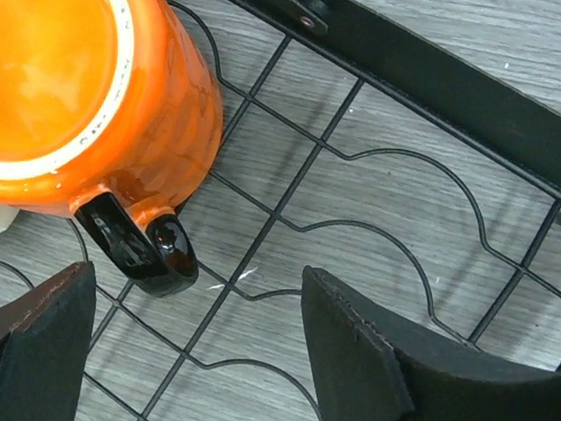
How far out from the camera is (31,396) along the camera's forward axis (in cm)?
9.0

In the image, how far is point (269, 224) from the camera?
22.0cm

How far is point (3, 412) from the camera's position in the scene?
7.7cm

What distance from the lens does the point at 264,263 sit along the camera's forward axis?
0.230m

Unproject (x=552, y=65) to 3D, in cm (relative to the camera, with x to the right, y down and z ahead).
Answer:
(11.5, -6.2, 23.2)

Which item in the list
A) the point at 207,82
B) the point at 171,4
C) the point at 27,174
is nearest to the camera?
the point at 27,174

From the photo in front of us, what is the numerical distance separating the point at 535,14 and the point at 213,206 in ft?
0.537

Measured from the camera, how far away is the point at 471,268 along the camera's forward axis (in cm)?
22.7

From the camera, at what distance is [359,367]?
99mm

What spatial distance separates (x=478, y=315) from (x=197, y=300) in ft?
0.406

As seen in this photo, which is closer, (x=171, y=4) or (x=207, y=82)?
(x=207, y=82)

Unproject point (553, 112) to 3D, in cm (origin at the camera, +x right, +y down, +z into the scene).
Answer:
(8.0, -2.9, 16.1)

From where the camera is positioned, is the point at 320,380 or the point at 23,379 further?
the point at 320,380

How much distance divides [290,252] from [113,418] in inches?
4.64

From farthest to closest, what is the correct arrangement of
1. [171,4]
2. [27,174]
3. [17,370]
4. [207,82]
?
[171,4] > [207,82] > [27,174] > [17,370]

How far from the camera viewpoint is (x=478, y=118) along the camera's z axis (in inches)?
7.49

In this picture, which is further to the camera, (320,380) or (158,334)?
(158,334)

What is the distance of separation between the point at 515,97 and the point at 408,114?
70 millimetres

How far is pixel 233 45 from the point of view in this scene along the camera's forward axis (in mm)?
215

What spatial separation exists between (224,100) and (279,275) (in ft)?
0.273

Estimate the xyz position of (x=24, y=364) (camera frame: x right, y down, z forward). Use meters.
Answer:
(-0.048, 0.029, 0.087)

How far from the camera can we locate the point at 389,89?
0.206m

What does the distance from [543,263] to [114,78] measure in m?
0.192
